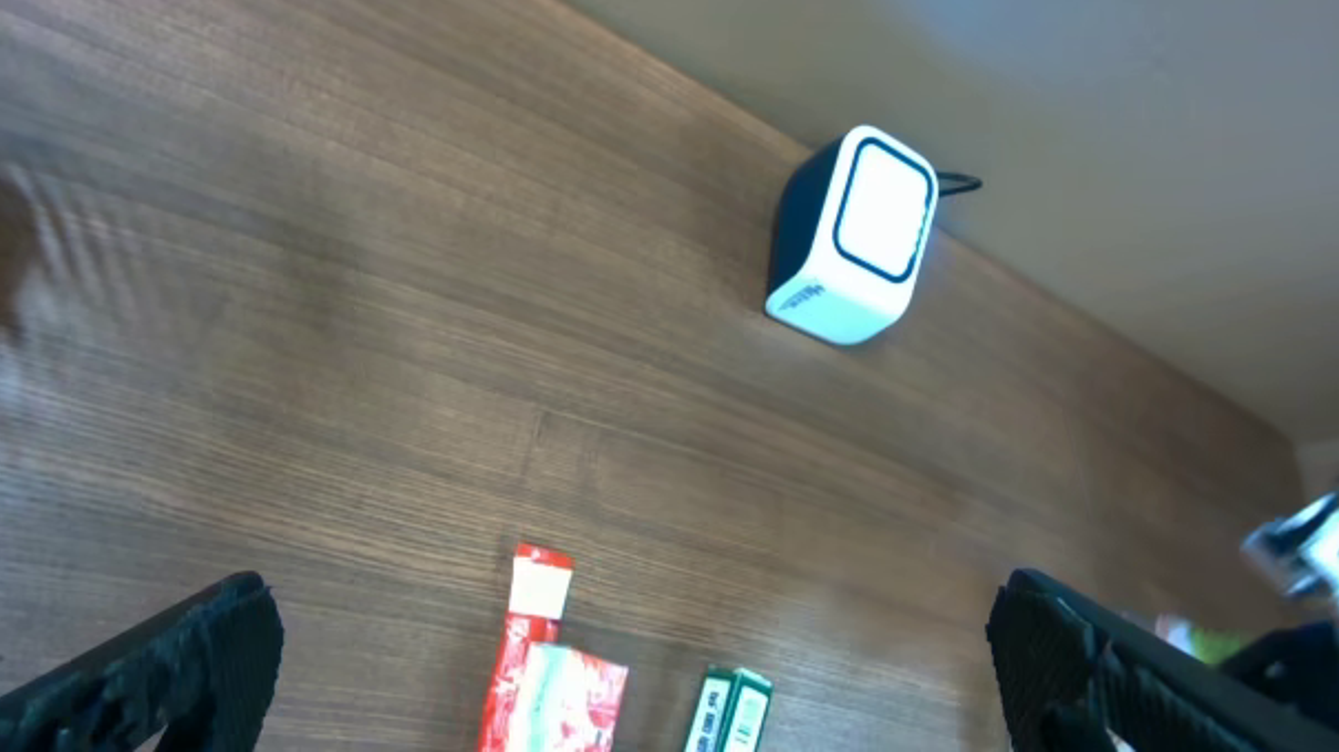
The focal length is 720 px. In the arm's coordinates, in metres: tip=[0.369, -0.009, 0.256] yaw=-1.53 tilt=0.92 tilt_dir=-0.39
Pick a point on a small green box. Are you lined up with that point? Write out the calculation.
Small green box: at (733, 697)
Going straight down, the gripper lands at: (343, 613)
Error right in the picture ≈ 0.192 m
Error up in the picture ≈ -0.040 m
Picture right, in the arm's axes = (cos(yaw), sin(yaw)) = (cos(-1.53), sin(-1.53)) = (0.041, -0.999)
Picture up, in the arm's axes = (-sin(yaw), cos(yaw)) = (0.999, 0.041)
Move = error right × picture right + error up × picture up = 0.192 × (0.041, -0.999) + (-0.040) × (0.999, 0.041) = (-0.032, -0.193) m
New position = tip + move = (0.369, -0.009) + (-0.032, -0.193) = (0.337, -0.202) m
Distance to move = √((-0.032)² + (-0.193)²) = 0.196 m
Lined up (within 0.02 m)? 0.196 ≥ 0.02, so no
